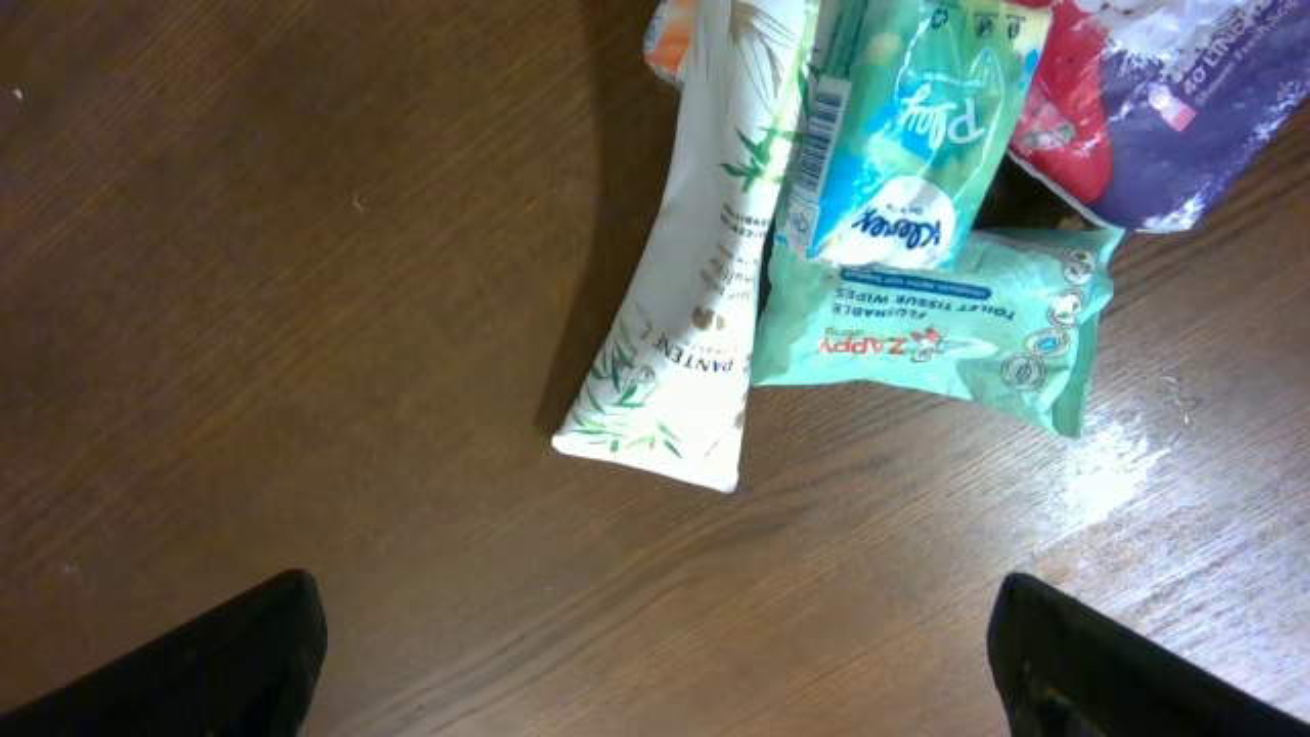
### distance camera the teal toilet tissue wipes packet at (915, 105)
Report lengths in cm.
17.9 centimeters

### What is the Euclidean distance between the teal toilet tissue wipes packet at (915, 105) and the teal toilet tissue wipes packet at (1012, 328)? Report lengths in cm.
9.3 centimeters

